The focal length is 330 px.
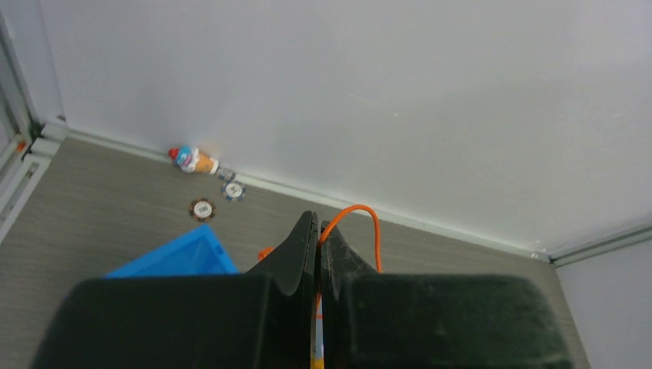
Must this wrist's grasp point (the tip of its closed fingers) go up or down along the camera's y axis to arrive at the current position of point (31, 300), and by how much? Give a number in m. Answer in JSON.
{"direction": "down", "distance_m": 0.115}

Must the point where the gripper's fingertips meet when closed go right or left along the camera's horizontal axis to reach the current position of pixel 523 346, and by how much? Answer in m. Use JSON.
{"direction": "right", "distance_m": 0.021}

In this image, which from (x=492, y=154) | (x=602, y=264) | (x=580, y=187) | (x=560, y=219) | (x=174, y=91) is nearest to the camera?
(x=174, y=91)

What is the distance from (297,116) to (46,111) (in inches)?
14.43

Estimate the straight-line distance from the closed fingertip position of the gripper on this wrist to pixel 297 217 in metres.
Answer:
0.455

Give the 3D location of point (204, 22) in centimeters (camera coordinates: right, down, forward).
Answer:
(-13.6, -18.2, 36.9)

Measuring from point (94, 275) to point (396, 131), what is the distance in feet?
1.503

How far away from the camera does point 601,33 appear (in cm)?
37.4

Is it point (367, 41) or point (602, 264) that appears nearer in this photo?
point (367, 41)

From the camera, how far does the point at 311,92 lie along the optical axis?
1.476 ft

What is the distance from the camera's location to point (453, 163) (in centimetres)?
57.2

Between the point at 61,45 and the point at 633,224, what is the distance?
1.104 meters

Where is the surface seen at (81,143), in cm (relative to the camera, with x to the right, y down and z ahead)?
(-36.8, -6.3, 49.6)

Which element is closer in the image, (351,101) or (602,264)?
(351,101)

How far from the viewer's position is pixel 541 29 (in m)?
0.372

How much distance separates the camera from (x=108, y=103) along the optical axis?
467 mm

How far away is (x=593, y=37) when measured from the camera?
1.240 feet

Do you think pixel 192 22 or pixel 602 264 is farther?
pixel 602 264

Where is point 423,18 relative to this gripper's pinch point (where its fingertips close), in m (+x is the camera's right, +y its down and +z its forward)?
(0.110, -0.202, 0.213)

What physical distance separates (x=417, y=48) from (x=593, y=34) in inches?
7.77

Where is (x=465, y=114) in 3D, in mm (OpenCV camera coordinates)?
(202, -102, 478)

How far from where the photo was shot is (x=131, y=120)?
19.47 inches

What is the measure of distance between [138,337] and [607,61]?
0.547 metres

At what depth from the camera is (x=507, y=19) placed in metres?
0.362

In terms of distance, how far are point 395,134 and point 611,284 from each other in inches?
28.17

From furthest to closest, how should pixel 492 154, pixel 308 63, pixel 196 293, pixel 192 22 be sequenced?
pixel 492 154
pixel 308 63
pixel 192 22
pixel 196 293

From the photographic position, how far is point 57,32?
0.380m
